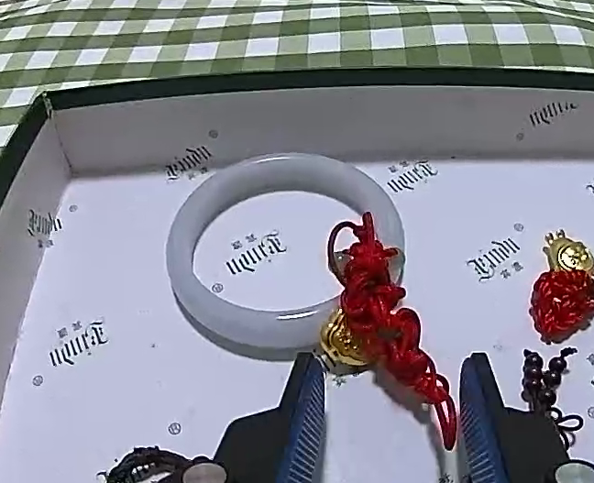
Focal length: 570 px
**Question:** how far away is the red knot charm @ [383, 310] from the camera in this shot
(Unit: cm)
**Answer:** around 13.1 centimeters

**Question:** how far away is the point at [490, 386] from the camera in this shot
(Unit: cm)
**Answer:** around 10.1 centimeters

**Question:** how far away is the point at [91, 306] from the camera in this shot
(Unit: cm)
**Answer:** around 15.8 centimeters

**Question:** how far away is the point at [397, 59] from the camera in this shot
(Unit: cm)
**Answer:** around 23.4 centimeters

